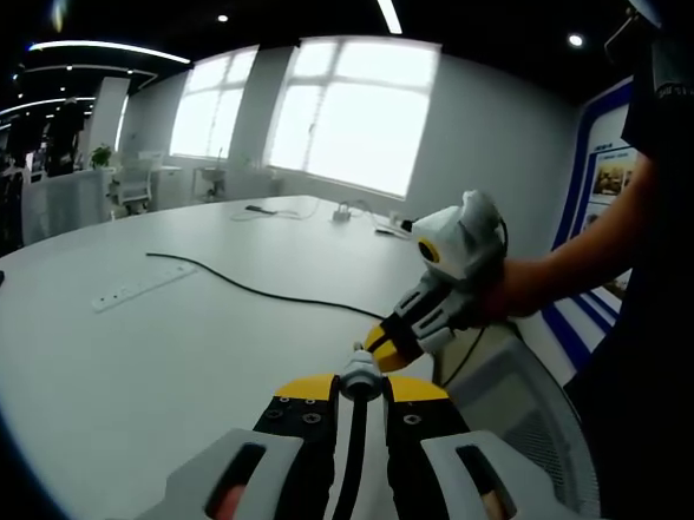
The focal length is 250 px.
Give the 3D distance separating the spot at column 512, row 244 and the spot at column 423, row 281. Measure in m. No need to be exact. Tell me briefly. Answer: My estimate is 2.4m.
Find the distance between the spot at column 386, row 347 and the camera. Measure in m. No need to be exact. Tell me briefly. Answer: The camera is 0.2m from the spot at column 386, row 347.
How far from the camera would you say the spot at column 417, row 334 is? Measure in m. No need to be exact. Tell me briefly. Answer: About 0.2m from the camera.
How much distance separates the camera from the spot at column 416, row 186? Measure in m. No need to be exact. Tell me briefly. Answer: 2.4m.
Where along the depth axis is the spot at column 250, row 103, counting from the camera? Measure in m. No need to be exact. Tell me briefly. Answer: The depth is 2.8m.
